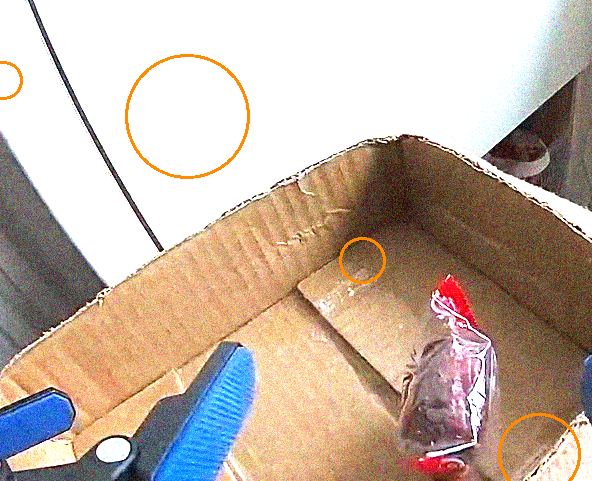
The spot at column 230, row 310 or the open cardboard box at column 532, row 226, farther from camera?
The spot at column 230, row 310.
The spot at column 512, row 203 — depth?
Roughly 19.9 cm.
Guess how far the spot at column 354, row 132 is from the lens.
Roughly 36.9 cm.
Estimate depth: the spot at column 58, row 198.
Roughly 24.0 cm.
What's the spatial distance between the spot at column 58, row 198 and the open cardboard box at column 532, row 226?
Roughly 23.6 cm.
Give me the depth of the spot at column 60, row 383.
Roughly 22.3 cm.
